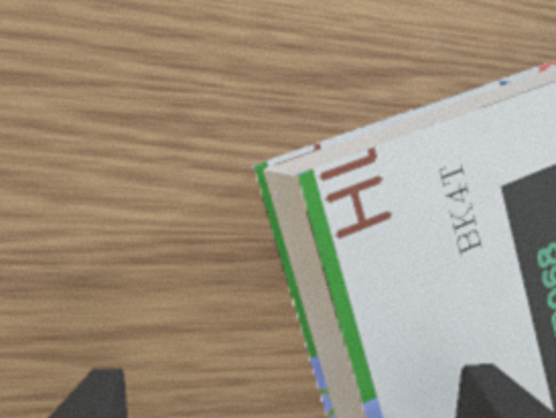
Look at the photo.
distance camera to the book near x=546, y=274 (inches) ... 5
dist the book near x=546, y=274 to the point at x=67, y=9 (inches) ... 5
closer one (the point at x=313, y=406, the point at x=453, y=149) ... point at x=453, y=149
line length the point at x=453, y=149 to the point at x=35, y=350 (inches) ... 4
the point at x=67, y=9 depth estimate (inches) ... 5
the point at x=132, y=315 observed depth (inches) ... 5
depth at the point at x=191, y=297 (inches) ... 5
the point at x=35, y=350 depth estimate (inches) ... 5
